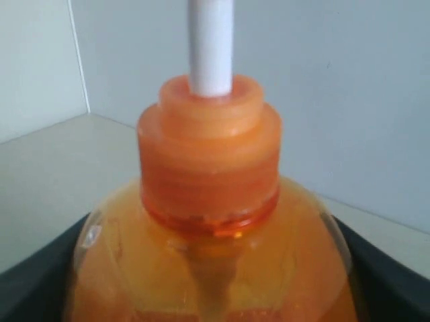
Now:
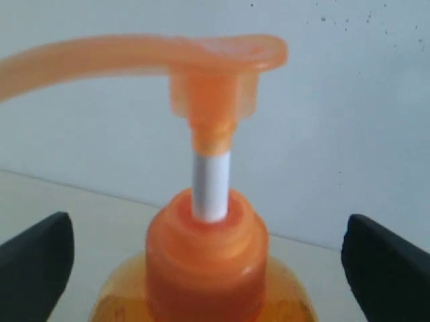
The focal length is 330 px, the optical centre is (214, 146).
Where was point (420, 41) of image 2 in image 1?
out of view
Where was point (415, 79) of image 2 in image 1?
out of view
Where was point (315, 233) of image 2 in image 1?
[417, 212]
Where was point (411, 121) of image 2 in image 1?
out of view
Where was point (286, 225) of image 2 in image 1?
[383, 198]
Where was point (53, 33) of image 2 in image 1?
out of view
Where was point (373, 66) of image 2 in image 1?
out of view
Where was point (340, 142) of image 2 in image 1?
out of view
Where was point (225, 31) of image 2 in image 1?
out of view
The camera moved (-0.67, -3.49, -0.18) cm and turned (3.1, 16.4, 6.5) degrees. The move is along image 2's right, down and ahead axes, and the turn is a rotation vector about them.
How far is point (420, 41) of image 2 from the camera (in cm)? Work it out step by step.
Match in image 1: out of view, so can't triangulate
Depth by eye ≈ 29.7 cm
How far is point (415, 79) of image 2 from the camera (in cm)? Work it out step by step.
Match in image 1: out of view, so can't triangulate
Depth by eye ≈ 31.3 cm
